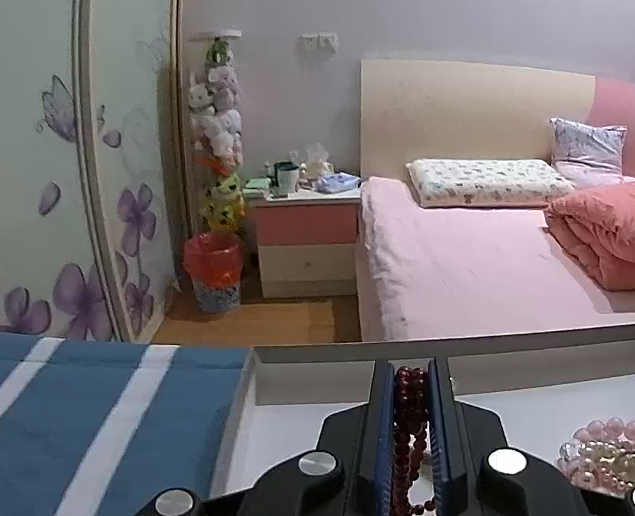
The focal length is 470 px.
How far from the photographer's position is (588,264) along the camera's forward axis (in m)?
1.163

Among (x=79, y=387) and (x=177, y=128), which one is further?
(x=177, y=128)

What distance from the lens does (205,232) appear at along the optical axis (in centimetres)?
223.7

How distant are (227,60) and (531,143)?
1467 millimetres

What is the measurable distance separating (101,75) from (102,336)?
2.832 feet

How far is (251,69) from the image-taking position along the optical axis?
2.051 meters

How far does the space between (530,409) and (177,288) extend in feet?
6.707

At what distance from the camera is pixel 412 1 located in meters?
1.899

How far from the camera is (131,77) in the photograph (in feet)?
5.267

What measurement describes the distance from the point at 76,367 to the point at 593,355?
429 millimetres

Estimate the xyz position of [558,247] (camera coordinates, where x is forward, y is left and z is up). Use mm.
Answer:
(1332, -755, 33)

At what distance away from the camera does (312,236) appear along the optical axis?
195.6 centimetres

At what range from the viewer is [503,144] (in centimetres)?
202.6

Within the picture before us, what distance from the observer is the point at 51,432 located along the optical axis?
283mm

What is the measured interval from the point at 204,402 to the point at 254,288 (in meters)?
1.865

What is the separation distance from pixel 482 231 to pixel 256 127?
1.195m

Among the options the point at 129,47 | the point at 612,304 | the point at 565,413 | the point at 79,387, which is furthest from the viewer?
the point at 129,47

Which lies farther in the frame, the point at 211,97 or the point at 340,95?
the point at 340,95

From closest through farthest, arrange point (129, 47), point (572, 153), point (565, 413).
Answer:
point (565, 413) → point (129, 47) → point (572, 153)

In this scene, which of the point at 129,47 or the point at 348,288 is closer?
the point at 129,47

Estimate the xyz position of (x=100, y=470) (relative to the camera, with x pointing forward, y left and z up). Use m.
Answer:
(0.255, 0.146, -0.133)

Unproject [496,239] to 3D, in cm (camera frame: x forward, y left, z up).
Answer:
(141.5, -57.0, 6.1)

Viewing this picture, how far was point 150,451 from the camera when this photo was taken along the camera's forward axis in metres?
0.273
